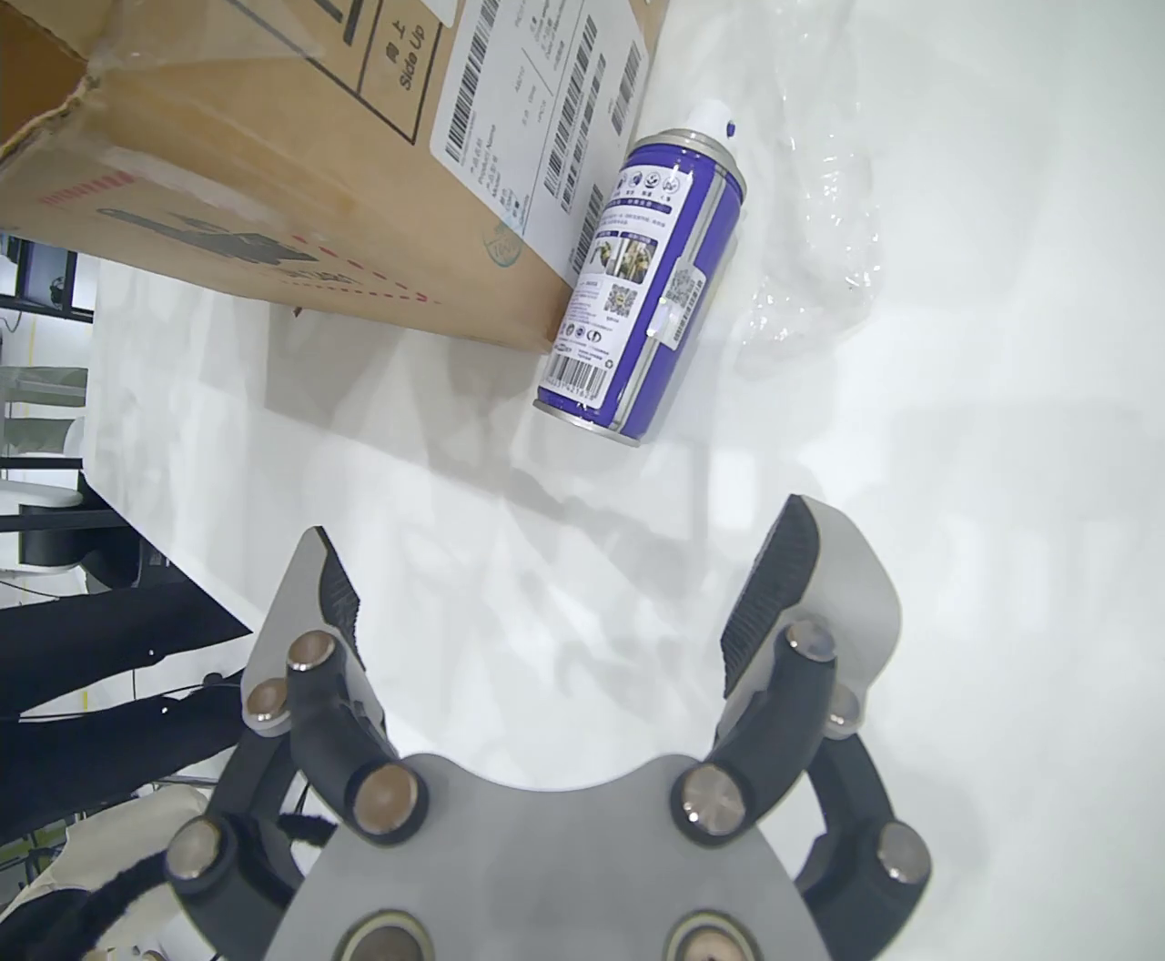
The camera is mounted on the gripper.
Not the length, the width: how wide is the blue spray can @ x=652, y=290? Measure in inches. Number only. 1.8
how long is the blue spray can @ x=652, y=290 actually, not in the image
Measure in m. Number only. 0.107
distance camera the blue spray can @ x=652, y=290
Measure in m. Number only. 0.143
